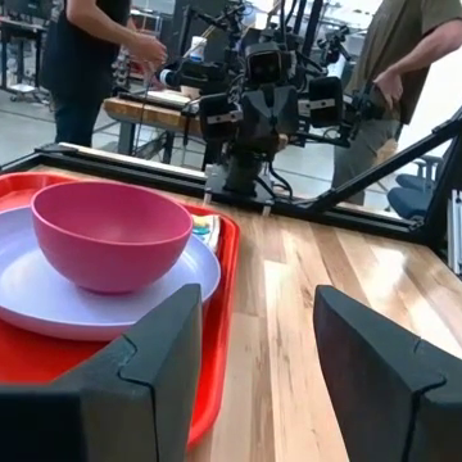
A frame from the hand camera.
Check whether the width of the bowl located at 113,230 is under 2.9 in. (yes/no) no
